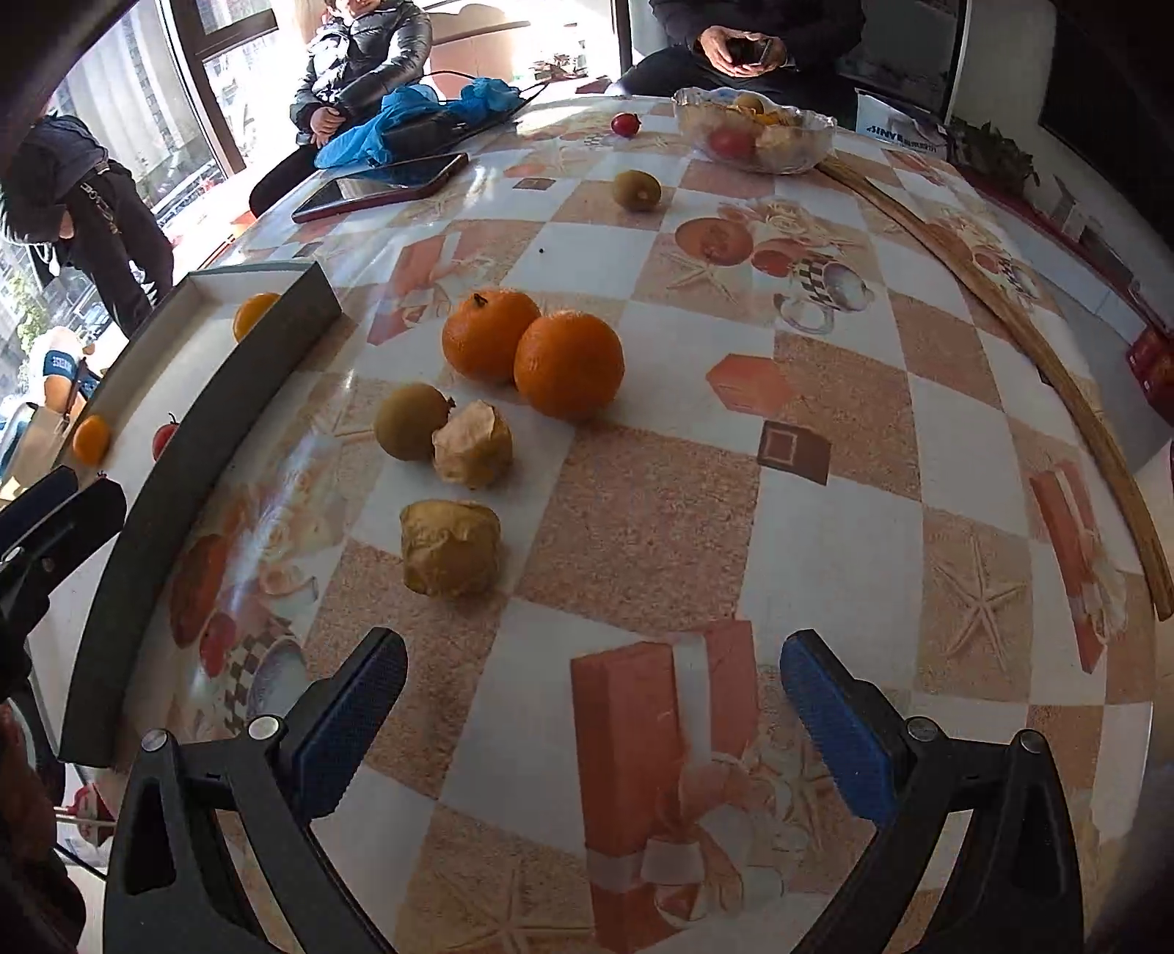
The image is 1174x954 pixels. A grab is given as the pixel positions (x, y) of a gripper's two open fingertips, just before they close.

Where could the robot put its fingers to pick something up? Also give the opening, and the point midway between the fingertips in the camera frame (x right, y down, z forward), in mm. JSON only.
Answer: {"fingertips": [[396, 568], [533, 548]], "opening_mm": 43, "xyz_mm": [-38, 16, 127]}

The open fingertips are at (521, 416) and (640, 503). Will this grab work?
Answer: No

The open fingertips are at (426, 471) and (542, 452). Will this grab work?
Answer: Yes

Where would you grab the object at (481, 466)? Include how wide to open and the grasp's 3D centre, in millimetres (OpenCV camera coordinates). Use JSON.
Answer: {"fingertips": [[421, 418], [561, 513]], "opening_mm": 65, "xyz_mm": [-35, -14, 143]}

